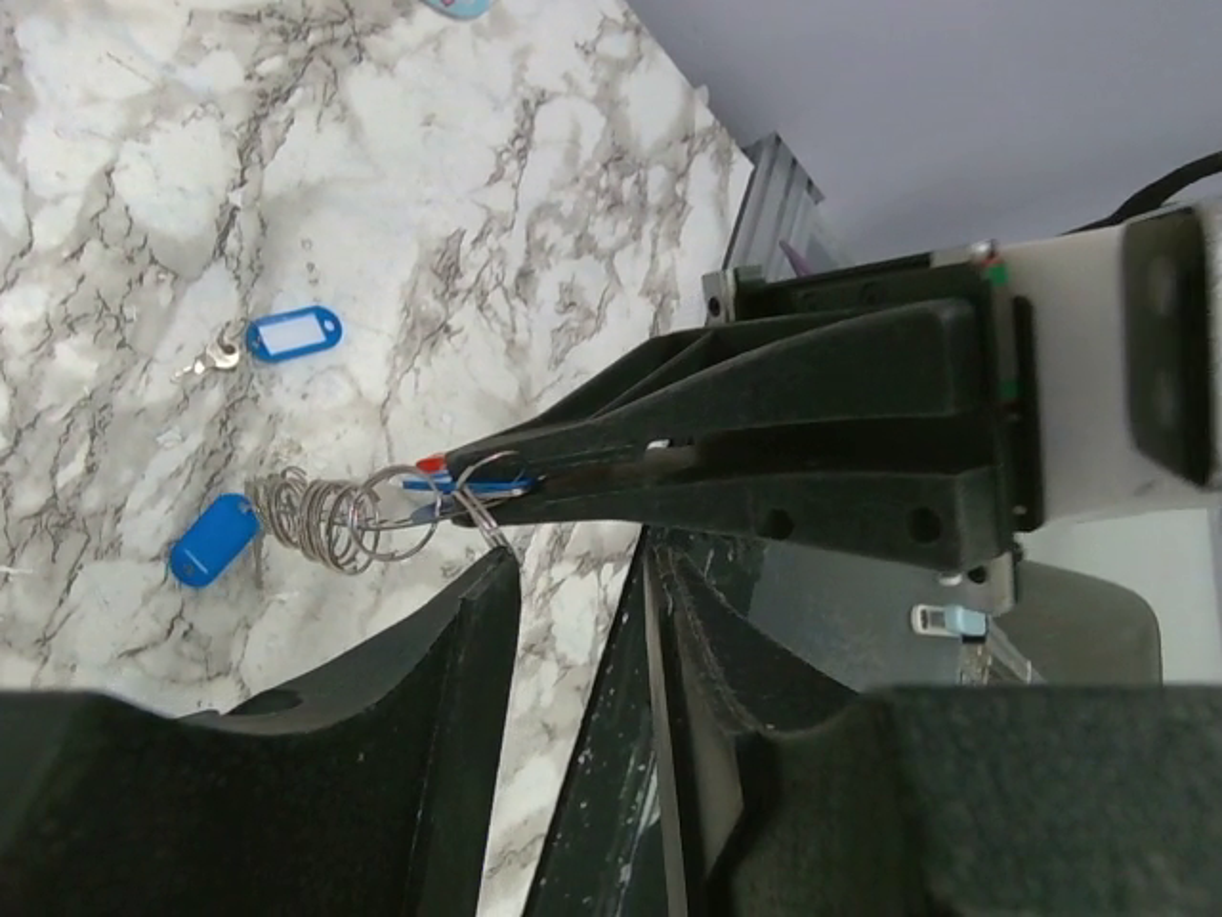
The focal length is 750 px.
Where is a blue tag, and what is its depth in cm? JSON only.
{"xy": [210, 545], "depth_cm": 31.4}
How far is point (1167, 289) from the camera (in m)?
0.12
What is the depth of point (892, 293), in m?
0.16
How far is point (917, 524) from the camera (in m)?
0.15
